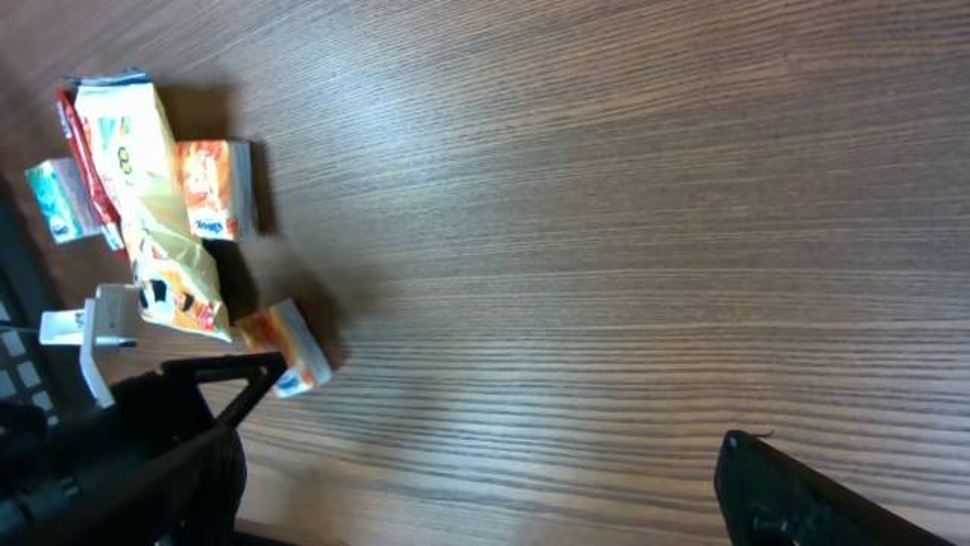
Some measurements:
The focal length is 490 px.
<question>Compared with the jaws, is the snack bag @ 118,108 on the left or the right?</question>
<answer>I'd say left.</answer>
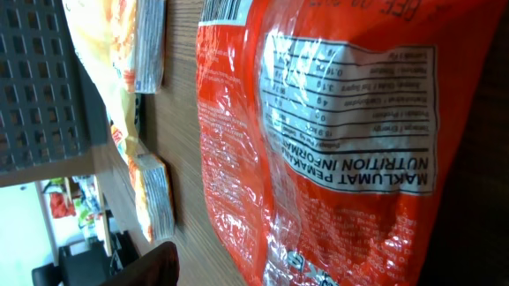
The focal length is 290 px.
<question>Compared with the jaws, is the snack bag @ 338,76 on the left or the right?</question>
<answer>I'd say right.</answer>
